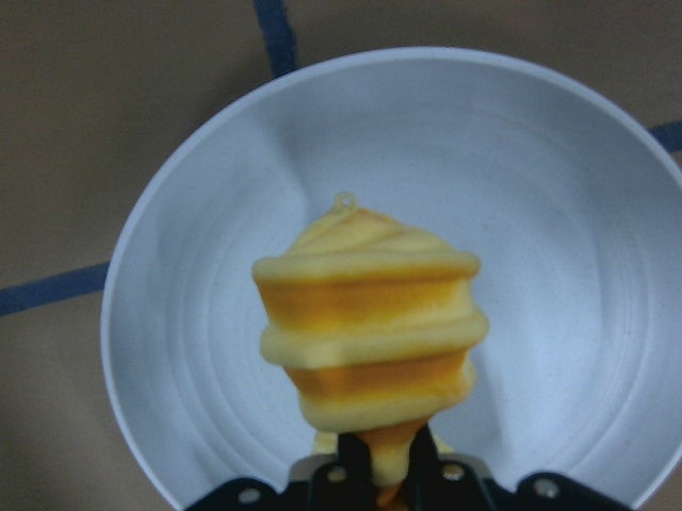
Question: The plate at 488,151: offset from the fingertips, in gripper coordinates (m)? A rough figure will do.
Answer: Right: 0.04m, up: 0.09m, forward: 0.01m.

